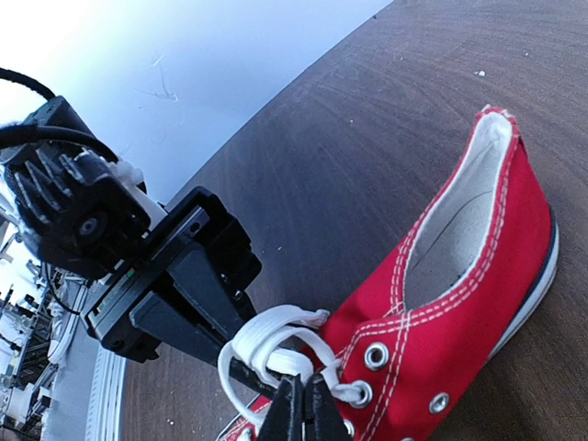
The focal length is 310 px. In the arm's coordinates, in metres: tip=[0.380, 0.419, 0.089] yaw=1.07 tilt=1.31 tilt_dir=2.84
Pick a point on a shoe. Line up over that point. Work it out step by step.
Shoe: at (470, 271)
Spot straight below the gripper: (389, 412)
Offset right in the picture ~ 0.061 m
Offset up in the picture ~ 0.022 m
Picture right, in the arm's axes = (cos(yaw), sin(yaw)) = (cos(1.07), sin(1.07)) = (0.480, 0.877)
Picture up, in the arm's axes = (-sin(yaw), cos(yaw)) = (-0.877, 0.480)
Move = offset right * picture right + offset up * picture up = 0.061 * (0.480, 0.877) + 0.022 * (-0.877, 0.480) = (0.010, 0.064) m
Goal = tip + move = (0.380, 0.419) + (0.010, 0.064) = (0.390, 0.483) m
Length of the move = sqrt(0.010**2 + 0.064**2) = 0.065 m
Lined up already (within 0.02 m)? 0.065 >= 0.02, so no
